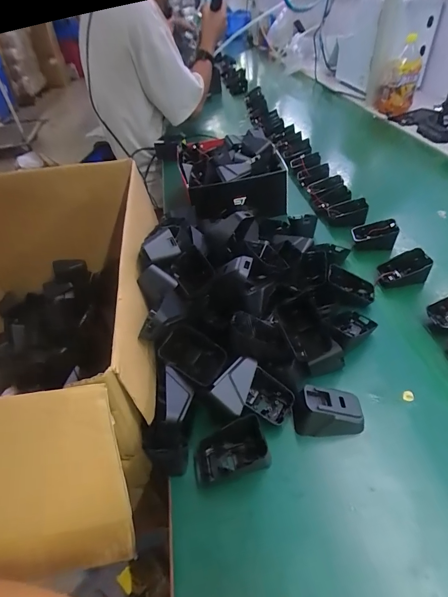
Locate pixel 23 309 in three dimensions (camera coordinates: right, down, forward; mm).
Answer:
(-441, 24, 761)

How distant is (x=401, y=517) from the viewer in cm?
29.3

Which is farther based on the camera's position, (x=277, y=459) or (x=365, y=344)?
(x=365, y=344)

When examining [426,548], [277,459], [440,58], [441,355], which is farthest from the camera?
[440,58]

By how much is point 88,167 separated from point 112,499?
0.56 meters

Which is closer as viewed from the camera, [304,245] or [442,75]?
[304,245]

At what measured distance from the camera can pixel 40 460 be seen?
290mm

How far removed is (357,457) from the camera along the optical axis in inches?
13.09

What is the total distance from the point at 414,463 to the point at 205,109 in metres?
1.31

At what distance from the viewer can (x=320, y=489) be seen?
314 millimetres

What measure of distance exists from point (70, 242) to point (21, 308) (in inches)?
7.52

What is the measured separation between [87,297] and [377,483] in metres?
0.69

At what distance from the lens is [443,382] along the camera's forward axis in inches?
15.40

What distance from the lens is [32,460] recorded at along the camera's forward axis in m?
0.29

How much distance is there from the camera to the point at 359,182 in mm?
1221

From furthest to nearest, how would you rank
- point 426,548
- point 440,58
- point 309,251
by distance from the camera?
point 440,58, point 309,251, point 426,548

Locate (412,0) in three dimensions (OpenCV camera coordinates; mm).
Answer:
(615, -970, 1127)

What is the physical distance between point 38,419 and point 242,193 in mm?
504

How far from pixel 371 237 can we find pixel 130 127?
0.85m

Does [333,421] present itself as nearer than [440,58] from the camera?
Yes

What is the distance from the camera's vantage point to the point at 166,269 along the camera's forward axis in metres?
0.43

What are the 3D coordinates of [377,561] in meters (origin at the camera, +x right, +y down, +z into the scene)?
(0.121, 0.208, 0.273)

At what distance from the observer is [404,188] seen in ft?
3.78
